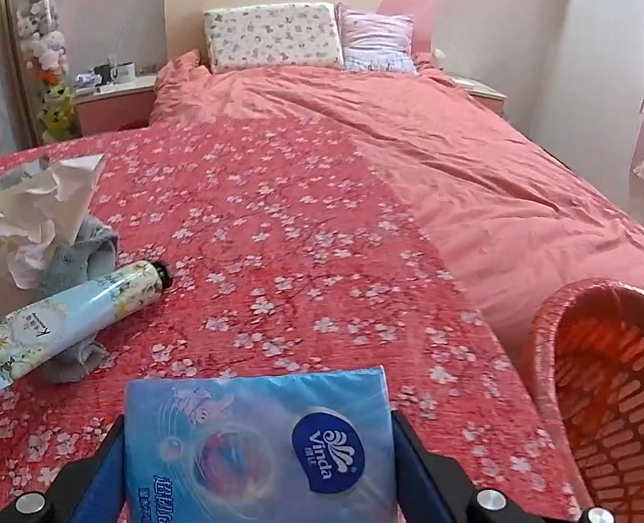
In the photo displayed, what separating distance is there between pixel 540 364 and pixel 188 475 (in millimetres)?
205

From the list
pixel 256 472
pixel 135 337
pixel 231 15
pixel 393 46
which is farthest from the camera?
pixel 393 46

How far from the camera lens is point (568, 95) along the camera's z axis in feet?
7.745

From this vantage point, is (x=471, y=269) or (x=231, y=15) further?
(x=231, y=15)

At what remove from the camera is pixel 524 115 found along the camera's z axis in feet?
8.992

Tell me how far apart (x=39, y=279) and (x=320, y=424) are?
0.174 m

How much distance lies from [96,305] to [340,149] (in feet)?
0.964

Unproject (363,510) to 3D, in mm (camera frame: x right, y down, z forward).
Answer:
(12, 59, 85)

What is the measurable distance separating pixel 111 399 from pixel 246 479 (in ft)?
0.343

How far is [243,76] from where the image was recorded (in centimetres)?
165.5

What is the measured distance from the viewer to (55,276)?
18.2 centimetres

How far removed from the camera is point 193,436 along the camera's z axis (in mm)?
89

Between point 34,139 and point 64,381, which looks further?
point 34,139

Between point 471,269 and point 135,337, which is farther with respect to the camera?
point 471,269

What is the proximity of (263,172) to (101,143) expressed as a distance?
20.7 cm

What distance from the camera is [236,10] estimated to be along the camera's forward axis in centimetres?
171.6

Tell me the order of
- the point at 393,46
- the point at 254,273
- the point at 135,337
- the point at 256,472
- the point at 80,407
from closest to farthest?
the point at 256,472
the point at 80,407
the point at 135,337
the point at 254,273
the point at 393,46

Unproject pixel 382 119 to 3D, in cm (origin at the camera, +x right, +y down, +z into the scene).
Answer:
(21.5, -48.9, 134.6)

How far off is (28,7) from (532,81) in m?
3.203

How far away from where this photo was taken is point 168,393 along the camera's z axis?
3.67 inches

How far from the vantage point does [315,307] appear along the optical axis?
0.218 metres

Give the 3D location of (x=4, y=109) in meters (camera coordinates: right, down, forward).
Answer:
(-1.558, -0.853, 1.518)

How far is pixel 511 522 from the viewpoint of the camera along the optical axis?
0.061 metres
